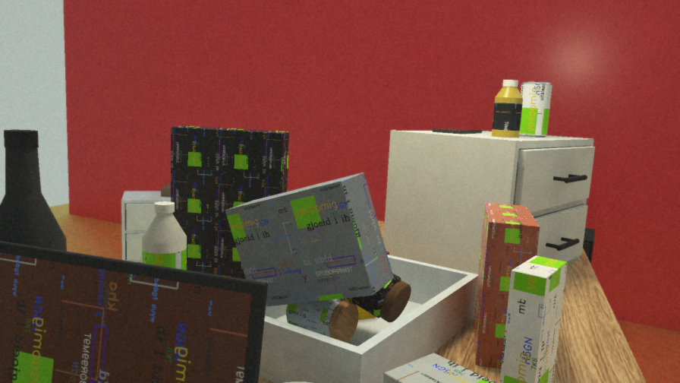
nearer of the can seen at <535, 109> and the box seen at <499, 259>	the box
nearer to lens (the bottle seen at <508, 111> / the jar seen at <325, 318>)	the jar
nearer the camera, the spot at pixel <505, 169> or the spot at pixel <104, 360>	the spot at pixel <104, 360>
